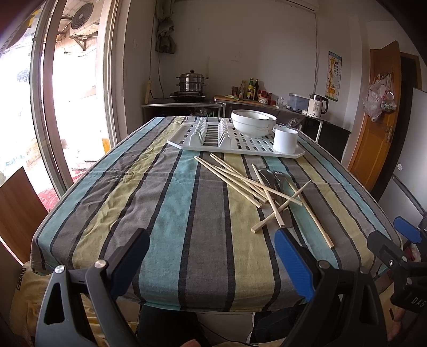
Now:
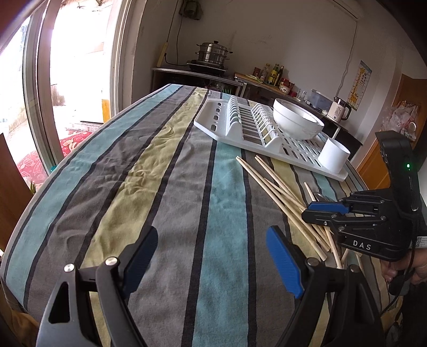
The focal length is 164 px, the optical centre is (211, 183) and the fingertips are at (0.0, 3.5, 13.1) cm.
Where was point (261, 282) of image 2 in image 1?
[198, 216]
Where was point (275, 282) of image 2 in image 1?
[210, 217]
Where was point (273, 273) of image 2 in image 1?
[208, 212]
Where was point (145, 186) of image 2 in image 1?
[134, 178]
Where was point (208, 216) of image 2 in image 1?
[168, 187]
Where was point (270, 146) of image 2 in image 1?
[222, 145]
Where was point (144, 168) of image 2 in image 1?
[134, 170]
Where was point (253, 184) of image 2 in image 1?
[203, 169]
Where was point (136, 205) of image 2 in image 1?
[129, 186]
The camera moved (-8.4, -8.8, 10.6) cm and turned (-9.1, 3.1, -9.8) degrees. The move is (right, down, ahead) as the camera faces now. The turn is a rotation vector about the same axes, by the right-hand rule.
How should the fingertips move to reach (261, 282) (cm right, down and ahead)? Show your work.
In image 1: (198, 216)
Lens distortion: too large to triangulate
Depth ≈ 12.9 cm
Right of the camera ≈ 4.8 cm
Down from the camera ≈ 9.3 cm
Offset = (right, down, depth) − fingertips = (4.8, 9.3, 12.9) − (0.0, 3.5, 13.1) = (4.8, 5.8, -0.2) cm
Between the fingers? no
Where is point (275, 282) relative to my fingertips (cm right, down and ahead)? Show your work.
In image 1: (210, 217)
Lens distortion: too large to triangulate
Depth ≈ 13.1 cm
Right of the camera ≈ 6.3 cm
Down from the camera ≈ 9.7 cm
Offset = (right, down, depth) − fingertips = (6.3, 9.7, 13.1) − (0.0, 3.5, 13.1) = (6.3, 6.2, 0.0) cm
Between the fingers? no
